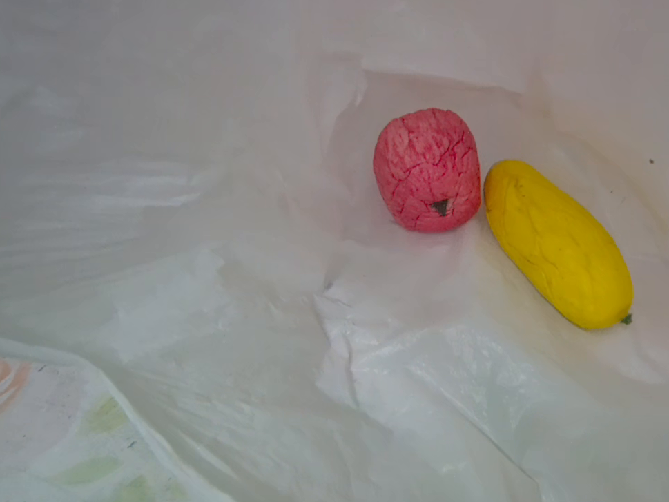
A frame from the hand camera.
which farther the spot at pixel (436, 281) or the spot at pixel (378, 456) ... the spot at pixel (436, 281)
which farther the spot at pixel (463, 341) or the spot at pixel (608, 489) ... the spot at pixel (463, 341)
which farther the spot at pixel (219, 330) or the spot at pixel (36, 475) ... the spot at pixel (219, 330)
